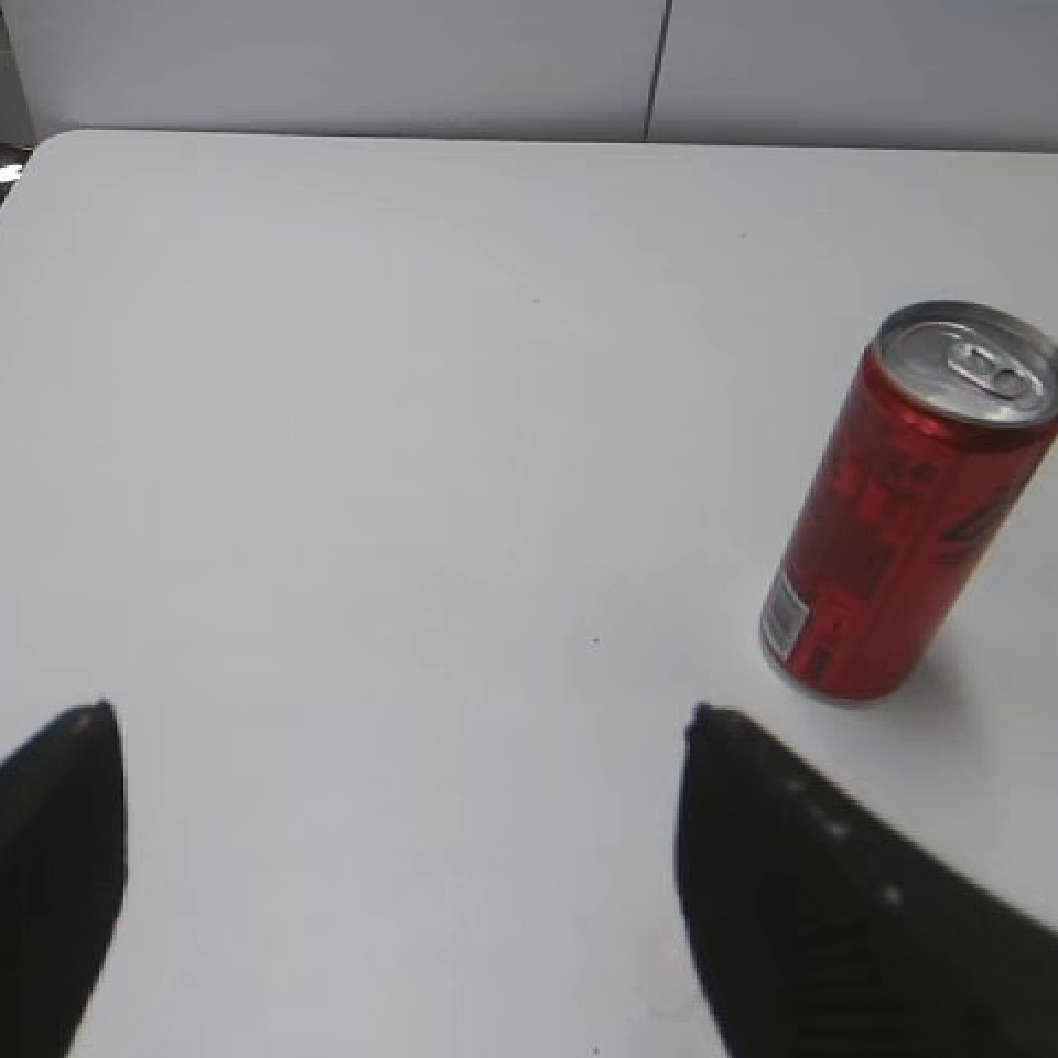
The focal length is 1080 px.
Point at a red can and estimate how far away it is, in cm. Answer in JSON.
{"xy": [904, 508], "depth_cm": 33.0}
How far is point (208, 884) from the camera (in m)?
0.353
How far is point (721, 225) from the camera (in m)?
0.607
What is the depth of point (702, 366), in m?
0.526
